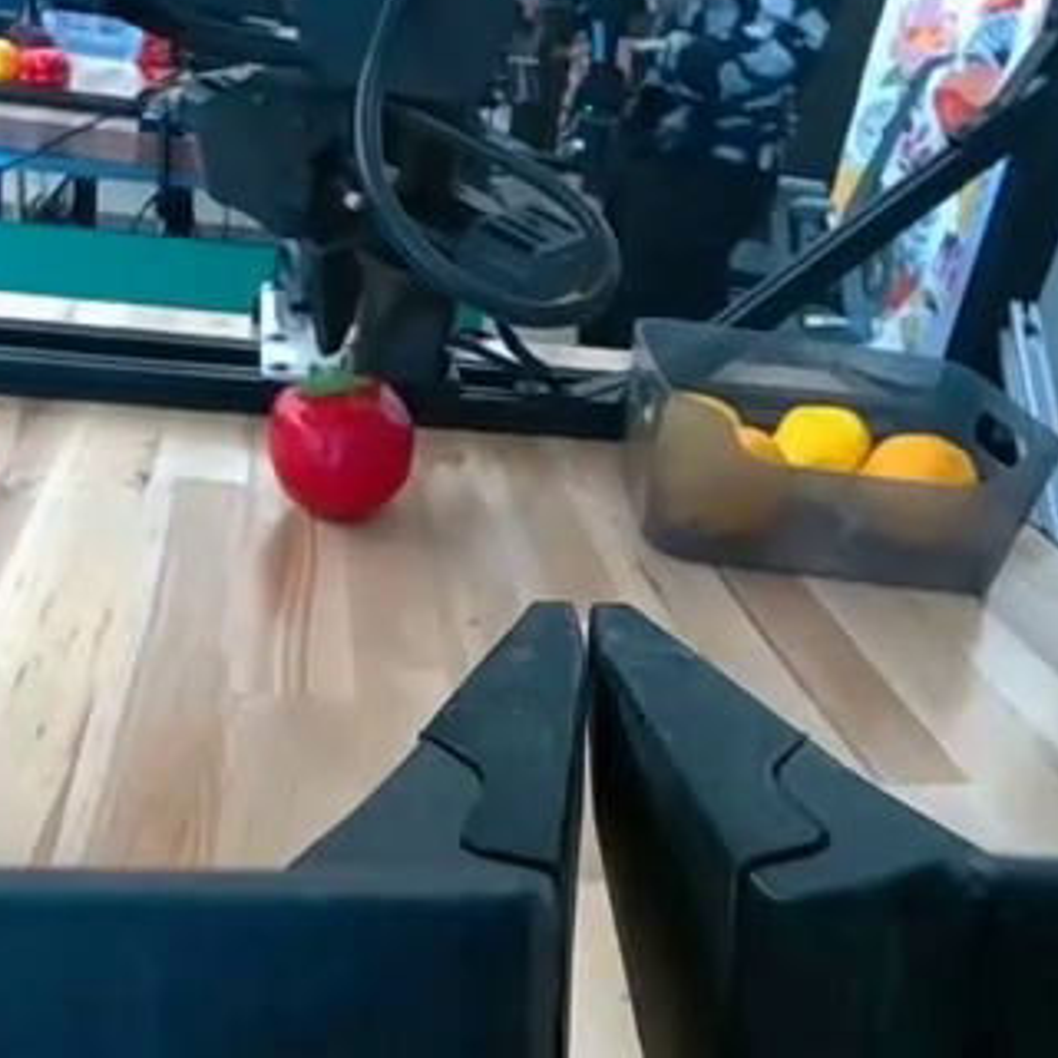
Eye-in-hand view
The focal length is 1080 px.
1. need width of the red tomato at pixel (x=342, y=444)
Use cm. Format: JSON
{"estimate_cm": 6.7}
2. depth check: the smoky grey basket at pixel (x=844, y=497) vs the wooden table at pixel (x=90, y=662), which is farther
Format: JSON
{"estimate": "smoky grey basket"}
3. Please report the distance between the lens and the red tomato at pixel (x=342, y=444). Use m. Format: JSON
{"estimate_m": 0.477}
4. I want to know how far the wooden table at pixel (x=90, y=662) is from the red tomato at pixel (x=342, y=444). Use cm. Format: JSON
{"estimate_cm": 14.8}
